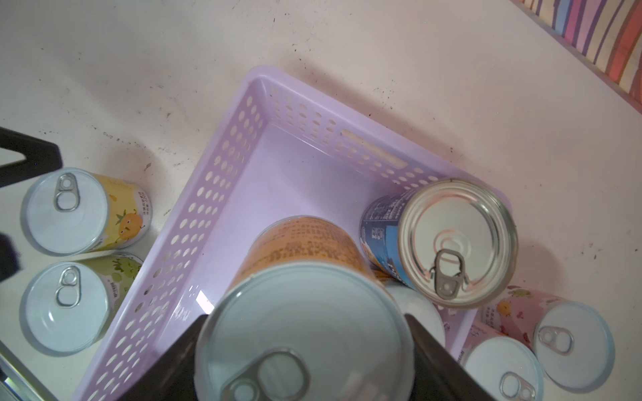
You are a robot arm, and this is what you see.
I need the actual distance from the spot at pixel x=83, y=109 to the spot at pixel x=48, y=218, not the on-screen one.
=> 140 mm
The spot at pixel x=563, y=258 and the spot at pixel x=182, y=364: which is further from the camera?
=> the spot at pixel x=563, y=258
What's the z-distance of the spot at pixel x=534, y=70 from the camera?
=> 297 mm
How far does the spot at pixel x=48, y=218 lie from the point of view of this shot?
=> 199 mm
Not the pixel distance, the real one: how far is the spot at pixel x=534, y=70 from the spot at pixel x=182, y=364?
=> 459 mm
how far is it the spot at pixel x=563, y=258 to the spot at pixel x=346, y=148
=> 298 mm
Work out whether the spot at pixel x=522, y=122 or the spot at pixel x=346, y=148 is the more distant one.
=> the spot at pixel x=522, y=122
